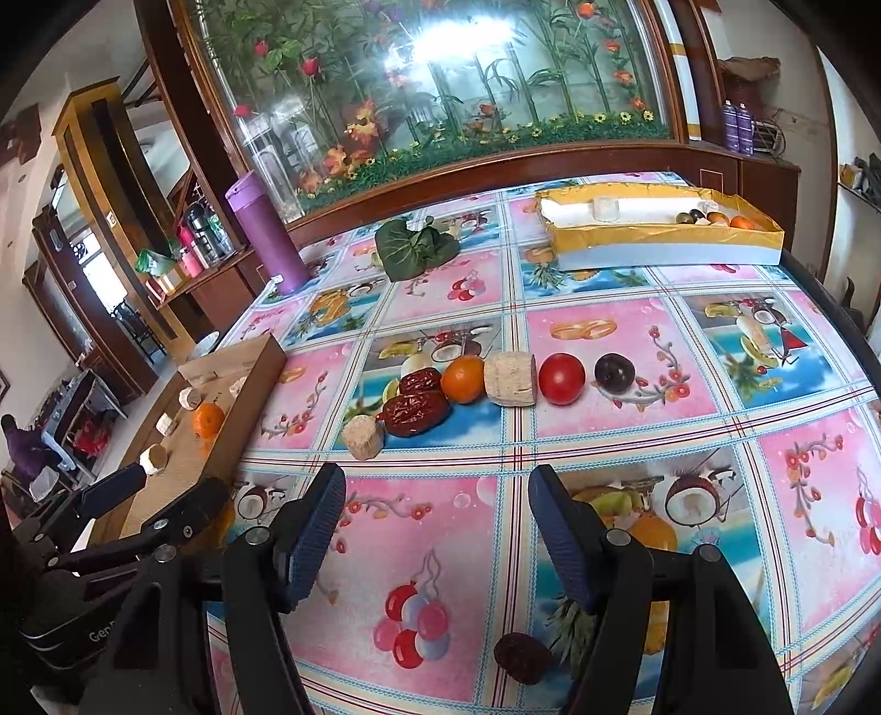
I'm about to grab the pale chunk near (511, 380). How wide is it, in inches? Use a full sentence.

From the image, the width of the pale chunk near (511, 380) is estimated at 1.3 in.

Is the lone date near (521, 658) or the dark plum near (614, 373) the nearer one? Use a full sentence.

For the lone date near (521, 658) versus the dark plum near (614, 373), closer to the camera is the lone date.

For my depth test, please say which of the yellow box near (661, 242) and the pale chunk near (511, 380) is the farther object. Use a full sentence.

Given the yellow box near (661, 242) and the pale chunk near (511, 380), the farther one from the lens is the yellow box.

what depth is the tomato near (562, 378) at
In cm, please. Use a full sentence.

Relative to the camera, the tomato near (562, 378) sits at a depth of 19.0 cm.

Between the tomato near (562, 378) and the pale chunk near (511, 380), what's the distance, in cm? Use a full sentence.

Measured point to point, the tomato near (562, 378) and the pale chunk near (511, 380) are 3.1 cm apart.

